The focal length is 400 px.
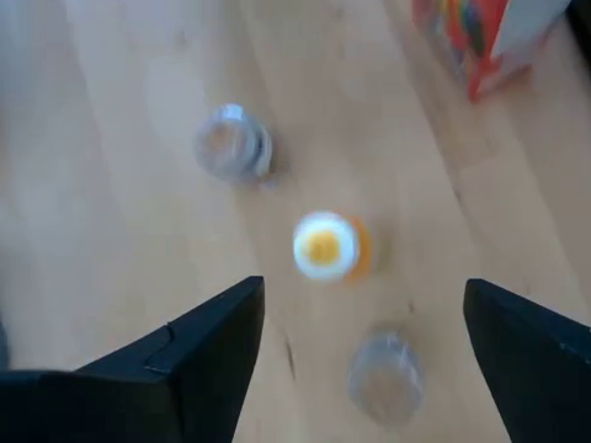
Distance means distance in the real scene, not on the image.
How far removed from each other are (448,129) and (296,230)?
0.119 meters

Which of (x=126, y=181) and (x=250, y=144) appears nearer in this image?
(x=250, y=144)

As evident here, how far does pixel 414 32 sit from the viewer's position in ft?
0.839

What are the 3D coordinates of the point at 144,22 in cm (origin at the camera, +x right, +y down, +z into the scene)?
(-11.7, -15.6, 32.1)

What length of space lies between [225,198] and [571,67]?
23.7cm

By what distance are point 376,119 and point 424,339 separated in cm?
14.4

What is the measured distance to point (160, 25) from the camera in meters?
0.316

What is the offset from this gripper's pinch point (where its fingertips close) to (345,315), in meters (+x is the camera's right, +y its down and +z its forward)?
(0.014, 0.042, 0.151)

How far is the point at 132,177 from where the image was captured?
1.039ft

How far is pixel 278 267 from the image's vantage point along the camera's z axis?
0.275m

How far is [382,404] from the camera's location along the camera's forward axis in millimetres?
192

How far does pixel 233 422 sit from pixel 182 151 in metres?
0.248

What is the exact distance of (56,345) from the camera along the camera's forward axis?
33.0 cm

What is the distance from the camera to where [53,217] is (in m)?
0.338

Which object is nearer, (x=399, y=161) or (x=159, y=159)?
(x=399, y=161)

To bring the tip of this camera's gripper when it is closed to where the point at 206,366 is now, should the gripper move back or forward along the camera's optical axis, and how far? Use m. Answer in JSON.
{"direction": "back", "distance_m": 0.038}

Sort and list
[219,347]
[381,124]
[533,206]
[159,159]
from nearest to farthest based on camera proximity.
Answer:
[219,347]
[533,206]
[381,124]
[159,159]

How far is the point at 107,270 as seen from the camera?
319 mm

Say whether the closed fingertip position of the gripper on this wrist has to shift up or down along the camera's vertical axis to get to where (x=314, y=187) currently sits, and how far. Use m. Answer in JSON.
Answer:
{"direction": "up", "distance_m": 0.043}

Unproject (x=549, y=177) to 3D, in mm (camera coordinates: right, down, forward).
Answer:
(152, -26, 226)

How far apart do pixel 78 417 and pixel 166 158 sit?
28.5 centimetres

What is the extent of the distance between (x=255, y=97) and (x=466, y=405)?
246mm

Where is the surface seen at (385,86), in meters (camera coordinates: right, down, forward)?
(0.060, -0.089, 0.259)

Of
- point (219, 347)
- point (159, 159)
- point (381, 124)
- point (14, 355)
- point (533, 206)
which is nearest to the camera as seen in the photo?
point (219, 347)

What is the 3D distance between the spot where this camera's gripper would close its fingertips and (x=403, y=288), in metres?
0.151

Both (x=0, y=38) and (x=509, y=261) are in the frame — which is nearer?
(x=509, y=261)

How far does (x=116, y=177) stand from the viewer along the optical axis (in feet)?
1.053
